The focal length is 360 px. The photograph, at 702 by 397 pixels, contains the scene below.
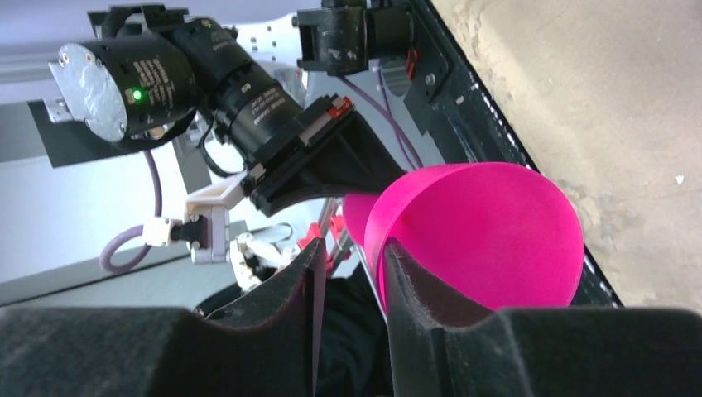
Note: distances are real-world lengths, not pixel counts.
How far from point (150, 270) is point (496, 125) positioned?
2764 millimetres

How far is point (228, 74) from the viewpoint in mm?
255

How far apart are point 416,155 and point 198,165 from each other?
896 millimetres

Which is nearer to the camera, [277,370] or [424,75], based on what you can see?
[277,370]

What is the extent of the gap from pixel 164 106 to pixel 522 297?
0.227 metres

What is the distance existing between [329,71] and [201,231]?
0.258m

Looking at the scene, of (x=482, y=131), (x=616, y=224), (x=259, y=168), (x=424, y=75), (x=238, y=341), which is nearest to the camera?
(x=238, y=341)

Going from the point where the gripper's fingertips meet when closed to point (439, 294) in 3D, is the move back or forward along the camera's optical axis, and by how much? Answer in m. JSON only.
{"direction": "back", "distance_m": 0.065}

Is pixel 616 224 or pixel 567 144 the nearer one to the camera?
pixel 616 224

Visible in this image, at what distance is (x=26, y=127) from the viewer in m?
2.495

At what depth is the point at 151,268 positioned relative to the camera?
2552 millimetres

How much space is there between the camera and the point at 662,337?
0.033 m

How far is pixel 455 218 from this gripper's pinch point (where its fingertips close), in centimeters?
4.5

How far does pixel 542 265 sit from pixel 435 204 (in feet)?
0.168

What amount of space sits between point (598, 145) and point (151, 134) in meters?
0.345

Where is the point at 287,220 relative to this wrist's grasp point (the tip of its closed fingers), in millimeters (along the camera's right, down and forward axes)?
(-498, 100, 2422)

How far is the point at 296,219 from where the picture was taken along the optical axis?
8.454 ft

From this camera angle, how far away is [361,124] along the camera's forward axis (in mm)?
275

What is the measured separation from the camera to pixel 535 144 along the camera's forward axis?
34.7 cm

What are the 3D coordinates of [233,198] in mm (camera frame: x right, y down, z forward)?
(-87, -4, 252)

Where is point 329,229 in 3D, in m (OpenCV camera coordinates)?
(-0.086, 0.076, 1.081)

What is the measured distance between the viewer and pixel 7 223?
7.374ft

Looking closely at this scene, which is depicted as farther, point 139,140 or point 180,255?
point 180,255

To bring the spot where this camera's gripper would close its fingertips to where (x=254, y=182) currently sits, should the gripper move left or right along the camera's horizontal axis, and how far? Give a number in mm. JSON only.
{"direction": "left", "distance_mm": 68}

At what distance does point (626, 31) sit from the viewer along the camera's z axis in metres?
0.252

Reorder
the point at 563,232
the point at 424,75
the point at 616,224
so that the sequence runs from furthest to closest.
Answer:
the point at 424,75
the point at 616,224
the point at 563,232

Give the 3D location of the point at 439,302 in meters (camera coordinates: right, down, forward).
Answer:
(0.018, 0.022, 0.079)
